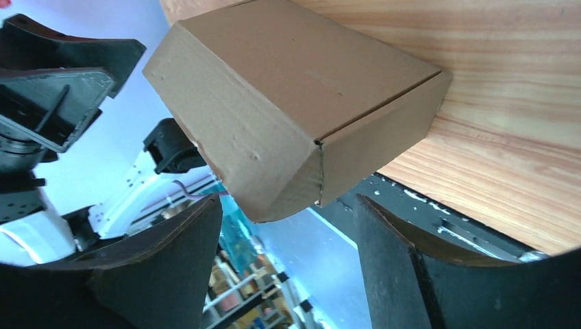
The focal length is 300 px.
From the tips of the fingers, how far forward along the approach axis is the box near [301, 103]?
34 millimetres
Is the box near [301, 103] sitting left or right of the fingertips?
Right
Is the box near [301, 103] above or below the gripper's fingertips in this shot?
Above
